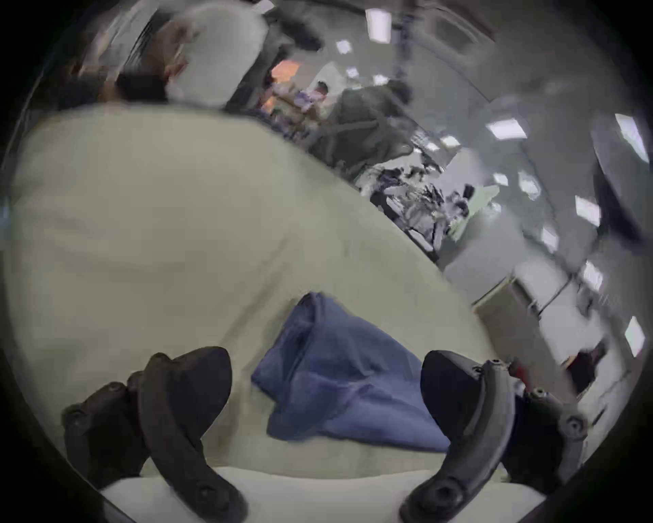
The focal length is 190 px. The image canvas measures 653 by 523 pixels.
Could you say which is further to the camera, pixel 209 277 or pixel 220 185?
pixel 220 185

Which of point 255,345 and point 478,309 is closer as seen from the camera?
point 255,345

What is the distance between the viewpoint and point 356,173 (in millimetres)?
1131

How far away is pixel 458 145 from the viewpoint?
16.176 ft

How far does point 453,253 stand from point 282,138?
322.2 centimetres

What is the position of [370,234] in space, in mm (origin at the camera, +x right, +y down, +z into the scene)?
(130, -84, 567)

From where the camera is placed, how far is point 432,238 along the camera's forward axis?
2895mm

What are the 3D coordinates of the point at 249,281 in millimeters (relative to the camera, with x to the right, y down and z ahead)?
(-79, 19, 187)

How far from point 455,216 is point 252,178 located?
3.018 metres

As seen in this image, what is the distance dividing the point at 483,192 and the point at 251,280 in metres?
4.475

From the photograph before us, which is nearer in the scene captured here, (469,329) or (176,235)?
(176,235)

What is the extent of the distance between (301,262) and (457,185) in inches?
245.99

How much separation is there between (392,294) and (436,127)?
8.425m

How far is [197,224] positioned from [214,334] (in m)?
0.133

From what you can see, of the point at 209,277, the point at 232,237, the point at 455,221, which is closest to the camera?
the point at 209,277

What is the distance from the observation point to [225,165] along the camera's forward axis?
32.6 cm

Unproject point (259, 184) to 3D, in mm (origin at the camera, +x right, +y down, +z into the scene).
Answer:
(-135, -156, 354)

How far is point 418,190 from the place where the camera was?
3.174m

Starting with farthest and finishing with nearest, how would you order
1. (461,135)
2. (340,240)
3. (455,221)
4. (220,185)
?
1. (461,135)
2. (455,221)
3. (340,240)
4. (220,185)

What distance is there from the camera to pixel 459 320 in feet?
2.128

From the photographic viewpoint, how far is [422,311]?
0.435 m

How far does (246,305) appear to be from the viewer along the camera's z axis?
166 mm

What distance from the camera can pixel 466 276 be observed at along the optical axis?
277.3 centimetres
